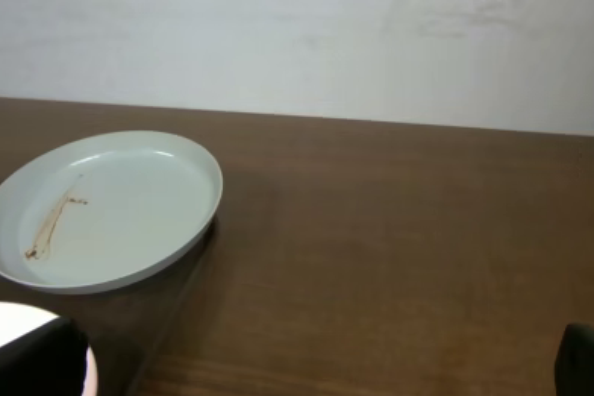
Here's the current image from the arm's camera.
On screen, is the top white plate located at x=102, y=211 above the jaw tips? Yes.
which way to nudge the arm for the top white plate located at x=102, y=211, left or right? Looks like left.
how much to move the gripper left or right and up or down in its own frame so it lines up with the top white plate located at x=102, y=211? The gripper should go 0.187 metres left and 0.139 metres down.
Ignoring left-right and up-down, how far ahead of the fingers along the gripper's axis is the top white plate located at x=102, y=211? About 0.291 metres, forward only.
